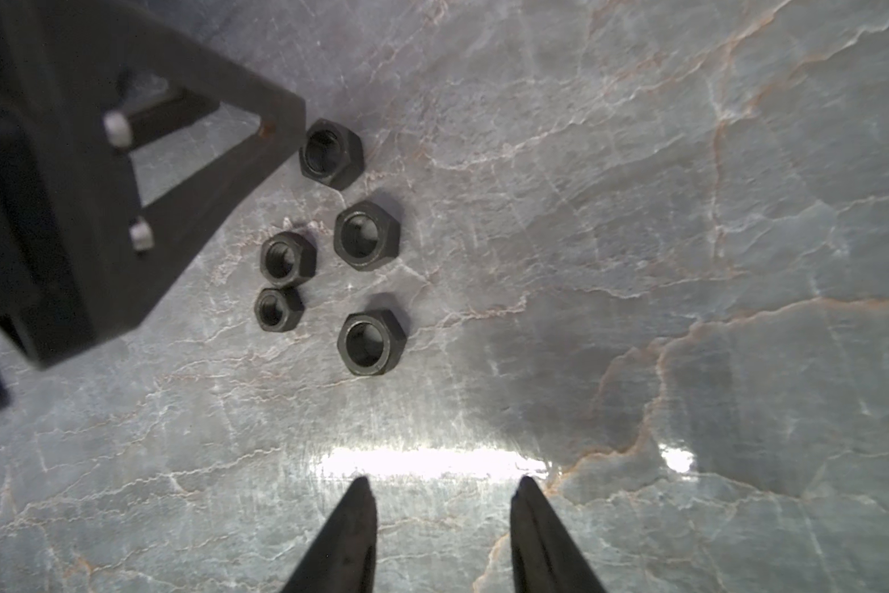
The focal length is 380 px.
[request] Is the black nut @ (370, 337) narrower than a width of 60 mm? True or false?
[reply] True
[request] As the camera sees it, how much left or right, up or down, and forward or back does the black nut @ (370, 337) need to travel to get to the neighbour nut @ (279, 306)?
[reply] Left by 43 mm / up by 12 mm / forward by 13 mm
